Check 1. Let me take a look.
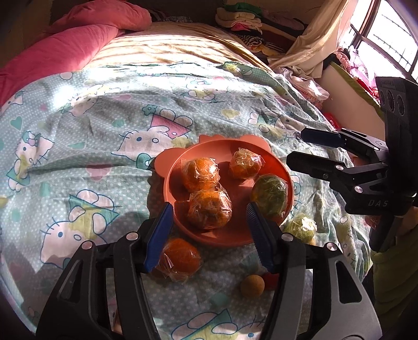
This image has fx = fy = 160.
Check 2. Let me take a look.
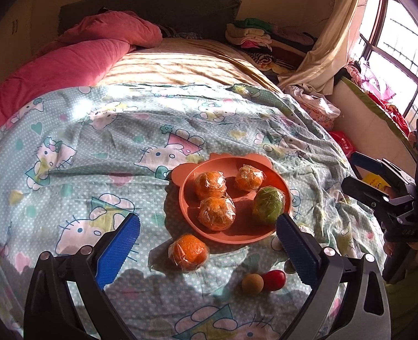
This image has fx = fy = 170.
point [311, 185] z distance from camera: 26.4cm
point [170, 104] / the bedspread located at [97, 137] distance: 18.0cm
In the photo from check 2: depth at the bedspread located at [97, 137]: 24.6cm
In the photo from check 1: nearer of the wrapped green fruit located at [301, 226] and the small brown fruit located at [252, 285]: the small brown fruit
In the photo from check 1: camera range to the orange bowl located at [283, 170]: 20.0cm
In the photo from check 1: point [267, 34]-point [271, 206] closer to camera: point [271, 206]
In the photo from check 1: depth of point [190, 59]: 42.3cm
